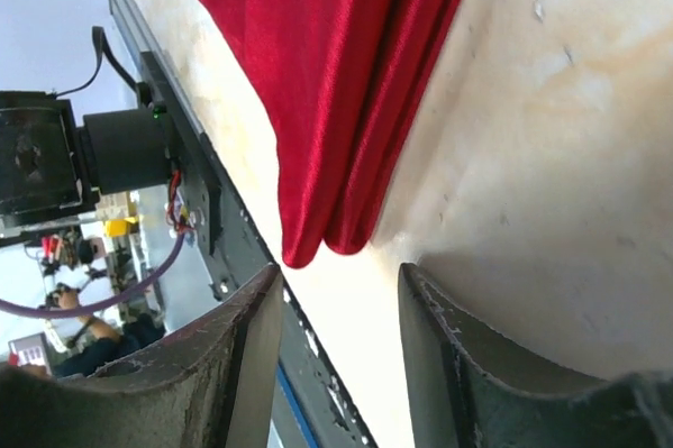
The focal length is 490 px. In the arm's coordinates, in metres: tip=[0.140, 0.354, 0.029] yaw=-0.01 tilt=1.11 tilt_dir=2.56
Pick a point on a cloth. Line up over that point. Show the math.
Cloth: at (369, 3)
Spot straight below the gripper: (391, 259)
Gap right in the picture ≈ 0.016 m, after correcting for the viewing angle (in raw pixels, the point is left of the landing spot)
Gap up in the picture ≈ 0.076 m
Picture right, in the arm's axes = (cos(yaw), sin(yaw)) = (cos(-0.01), sin(-0.01)) = (1.000, -0.010)
Picture up, in the arm's axes = (-sin(yaw), cos(yaw)) = (0.010, 1.000)
Move = gap right × picture right + gap up × picture up = 0.016 × (1.000, -0.010) + 0.076 × (0.010, 1.000) = (0.017, 0.076) m
Target = tip + move = (0.140, 0.354) + (0.017, 0.076) = (0.157, 0.430) m
Length of the move = √(0.017² + 0.076²) = 0.078 m
Lined up before the move (within 0.02 m)? 0.078 ≥ 0.02, so no
